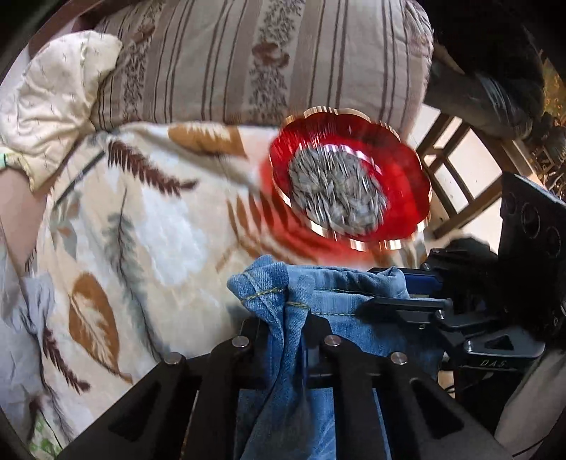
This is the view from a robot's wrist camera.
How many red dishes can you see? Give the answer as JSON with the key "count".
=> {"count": 1}
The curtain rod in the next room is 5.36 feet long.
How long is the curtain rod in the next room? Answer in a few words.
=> 5.36 feet
Give me the depth of the leaf-print blanket located at column 149, row 219.
=> 23.8 centimetres
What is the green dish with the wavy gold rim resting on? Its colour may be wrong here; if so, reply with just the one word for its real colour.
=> Red
The red dish located at column 407, row 184 is less than 60 centimetres from camera, true? Yes or no?
=> Yes
Estimate how far the red dish located at column 407, row 184 lies from the spot at pixel column 367, row 380 in the physical scene.
=> 27.1 centimetres
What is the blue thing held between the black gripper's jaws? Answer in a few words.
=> A piece of denim fabric
I'd like to know the distance between the spot at pixel column 109, row 289 and the leaf-print blanket located at column 149, row 219.
=> 10.4 centimetres
